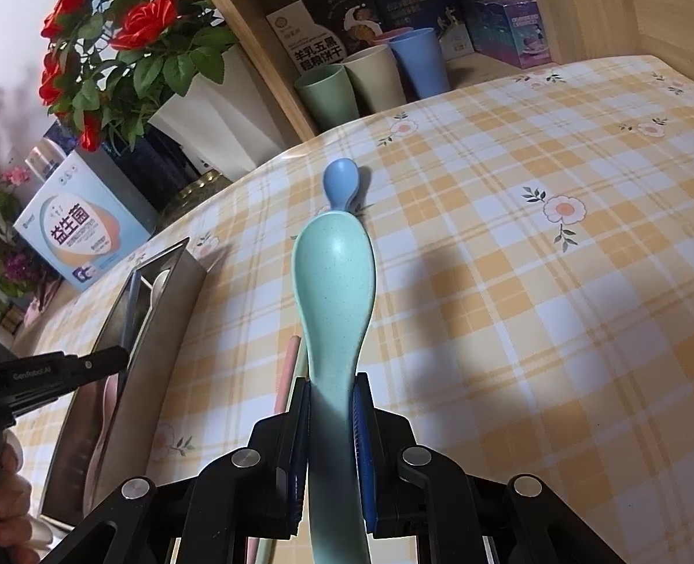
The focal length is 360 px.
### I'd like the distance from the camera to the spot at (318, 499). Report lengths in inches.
About 3.4in

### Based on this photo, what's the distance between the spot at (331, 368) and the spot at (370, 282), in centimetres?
About 4.0cm

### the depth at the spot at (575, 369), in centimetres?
About 13.7cm

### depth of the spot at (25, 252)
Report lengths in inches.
About 29.0in

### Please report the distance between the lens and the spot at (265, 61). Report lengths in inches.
About 13.6in

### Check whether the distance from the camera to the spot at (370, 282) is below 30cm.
Yep

